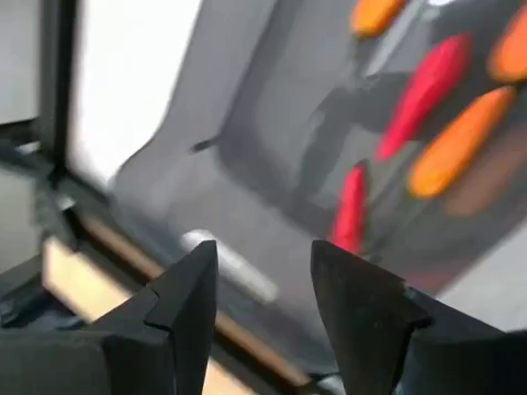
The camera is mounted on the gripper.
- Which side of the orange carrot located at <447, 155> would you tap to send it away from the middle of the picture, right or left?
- Left
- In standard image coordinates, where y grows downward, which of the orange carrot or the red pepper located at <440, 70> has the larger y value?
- The orange carrot
